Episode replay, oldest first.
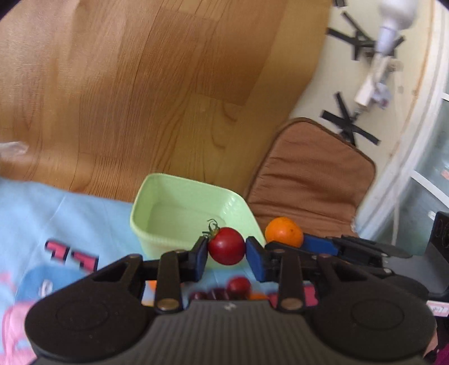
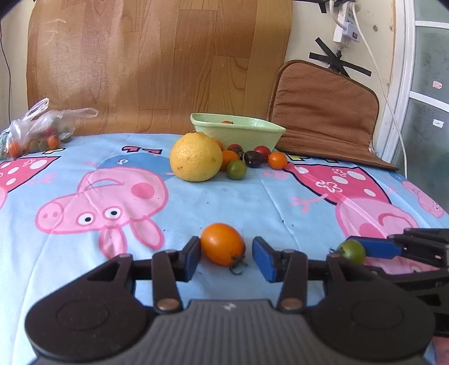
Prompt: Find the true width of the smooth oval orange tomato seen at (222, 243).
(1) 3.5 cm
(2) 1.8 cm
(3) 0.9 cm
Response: (1)

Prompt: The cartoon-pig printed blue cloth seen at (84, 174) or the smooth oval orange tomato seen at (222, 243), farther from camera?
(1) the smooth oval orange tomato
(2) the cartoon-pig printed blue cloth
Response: (2)

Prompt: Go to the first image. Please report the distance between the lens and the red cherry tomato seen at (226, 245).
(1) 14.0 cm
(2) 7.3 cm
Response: (1)

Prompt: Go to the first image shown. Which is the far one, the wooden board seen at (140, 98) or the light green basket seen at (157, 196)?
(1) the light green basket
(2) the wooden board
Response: (1)

